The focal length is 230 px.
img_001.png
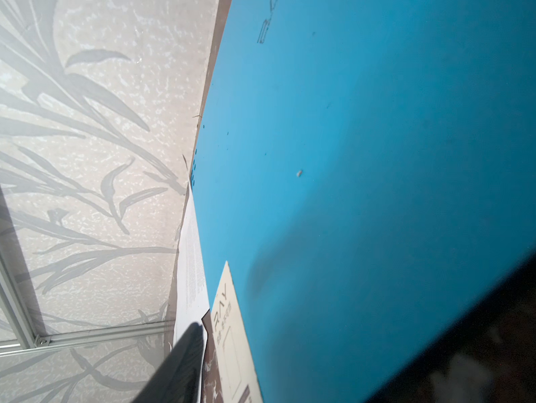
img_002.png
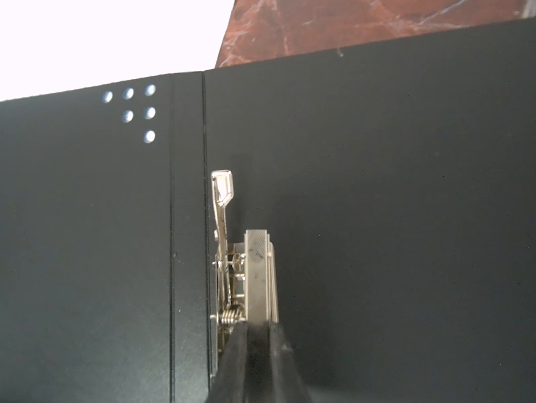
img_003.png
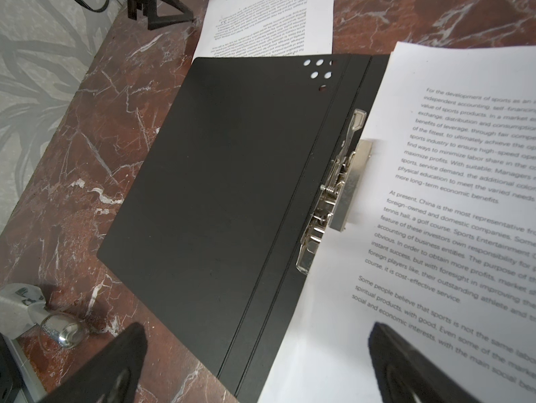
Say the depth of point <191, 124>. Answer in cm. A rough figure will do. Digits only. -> 30
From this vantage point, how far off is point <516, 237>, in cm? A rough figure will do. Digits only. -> 14
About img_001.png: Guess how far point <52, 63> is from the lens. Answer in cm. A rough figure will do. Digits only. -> 34
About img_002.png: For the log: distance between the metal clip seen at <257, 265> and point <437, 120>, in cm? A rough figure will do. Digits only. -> 12
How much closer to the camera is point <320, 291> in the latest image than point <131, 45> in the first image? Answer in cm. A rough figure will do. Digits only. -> 18
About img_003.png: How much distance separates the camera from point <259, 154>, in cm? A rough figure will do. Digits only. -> 24
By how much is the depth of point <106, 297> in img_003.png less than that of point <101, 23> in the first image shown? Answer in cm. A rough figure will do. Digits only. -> 6
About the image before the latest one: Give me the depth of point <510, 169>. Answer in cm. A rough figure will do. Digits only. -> 12
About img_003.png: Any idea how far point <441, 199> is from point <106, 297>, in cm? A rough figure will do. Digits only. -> 35
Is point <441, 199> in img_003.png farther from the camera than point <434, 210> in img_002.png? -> Yes
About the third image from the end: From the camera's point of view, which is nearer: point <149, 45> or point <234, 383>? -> point <234, 383>
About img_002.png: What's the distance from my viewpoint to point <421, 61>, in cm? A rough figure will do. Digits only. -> 13
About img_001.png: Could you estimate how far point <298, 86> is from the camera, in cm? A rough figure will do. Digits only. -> 10
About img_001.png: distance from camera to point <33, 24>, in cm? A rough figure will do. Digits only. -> 31
